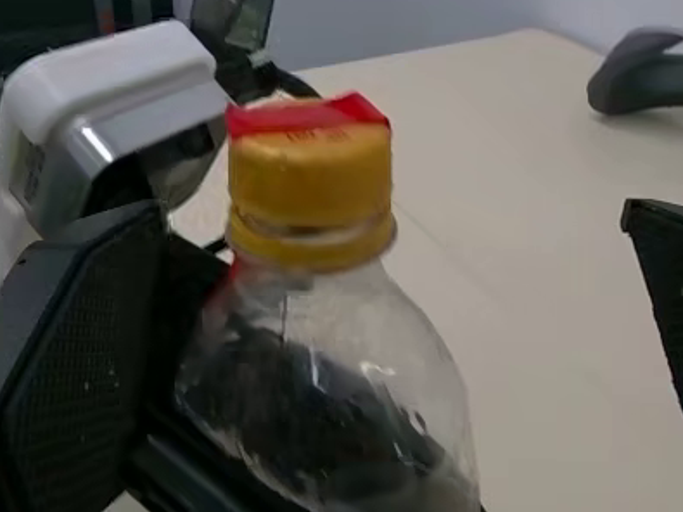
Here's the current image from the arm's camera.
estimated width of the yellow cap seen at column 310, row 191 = 1.0 in.
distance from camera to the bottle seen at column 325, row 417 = 4.3 in.
